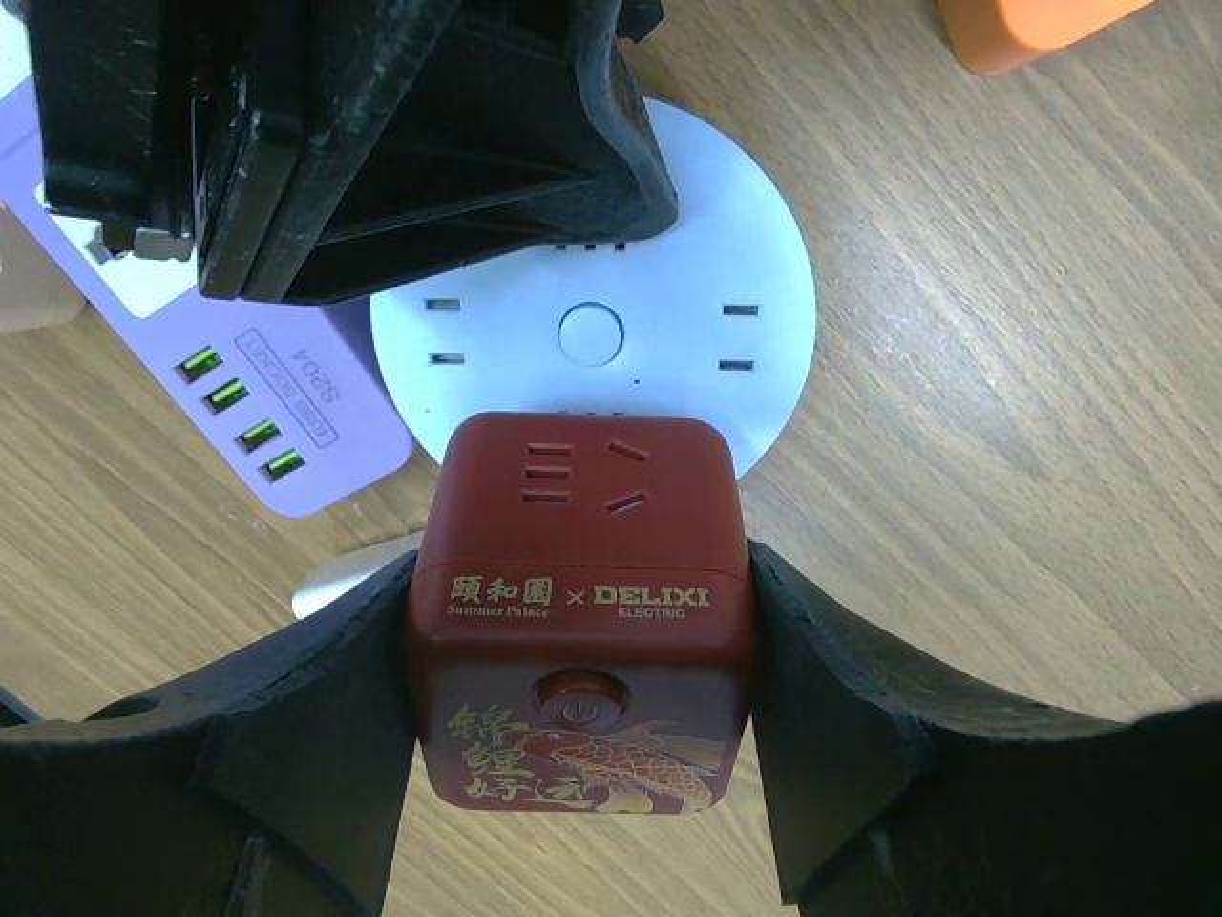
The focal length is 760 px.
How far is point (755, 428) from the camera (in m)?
0.175
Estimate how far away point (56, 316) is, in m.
0.202
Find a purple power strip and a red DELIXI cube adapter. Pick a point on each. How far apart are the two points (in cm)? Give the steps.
Purple power strip: at (302, 362), depth ≈ 17.9 cm
Red DELIXI cube adapter: at (583, 606), depth ≈ 11.3 cm
Difference in the image plane ≈ 8.3 cm
Depth difference = 17.9 - 11.3 = 6.6 cm
Straight-line distance = √(difference in the image plane² + depth difference²) = √(8.3² + 6.6²) = 10.6 cm
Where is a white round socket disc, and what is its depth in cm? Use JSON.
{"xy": [690, 323], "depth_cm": 16.6}
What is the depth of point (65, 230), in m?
0.168
